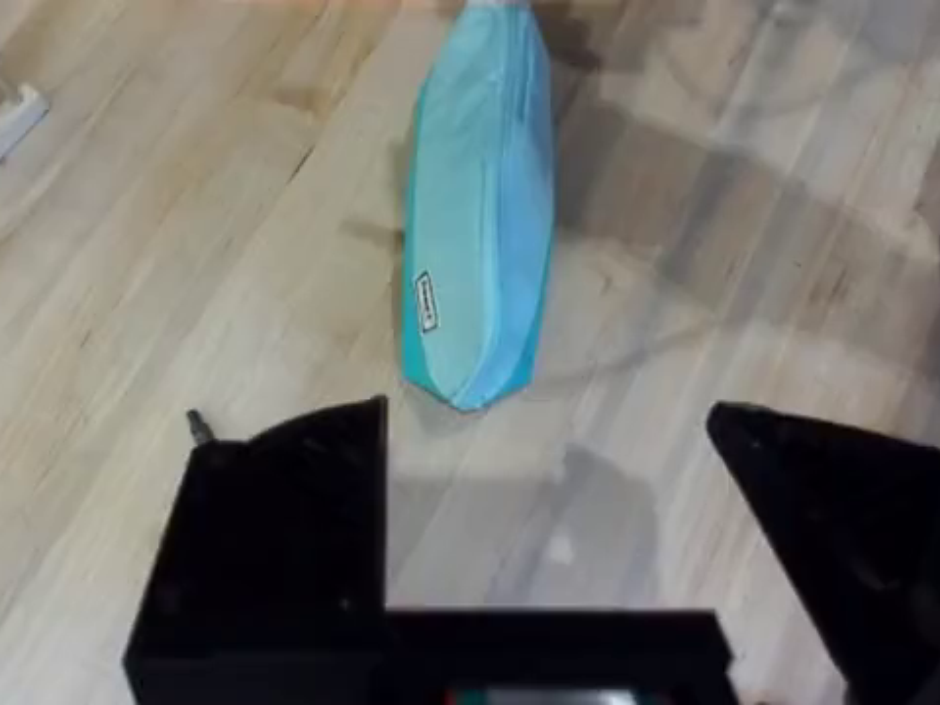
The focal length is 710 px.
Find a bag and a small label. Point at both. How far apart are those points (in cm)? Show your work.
Bag: at (482, 153), depth ≈ 37.7 cm
Small label: at (425, 302), depth ≈ 39.6 cm
Offset across the image ≈ 8.2 cm
Depth offset = 39.6 - 37.7 = 1.9 cm
Distance = √(offset across the image² + depth offset²) = √(8.2² + 1.9²) = 8.4 cm
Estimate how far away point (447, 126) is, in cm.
40.9
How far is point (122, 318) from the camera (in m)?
0.445
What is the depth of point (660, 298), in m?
0.443
